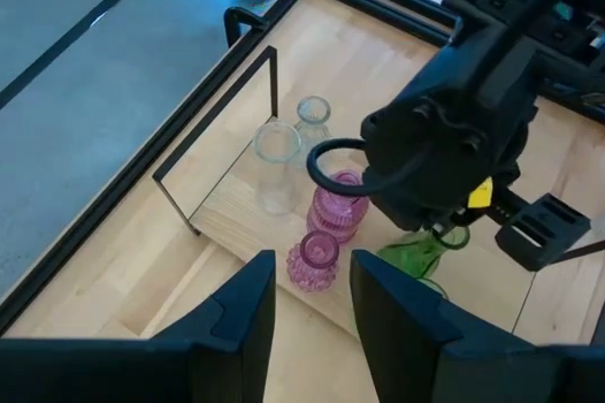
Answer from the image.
1. Which of the gripper's sides, right or left, faces away from the pink vase at [336, 213] from the wrist camera's view? Return JSON.
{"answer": "left"}
2. Which side of the green vase at [413, 253] would you tap to send it away from the middle of the picture, left or right? Return JSON.
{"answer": "left"}
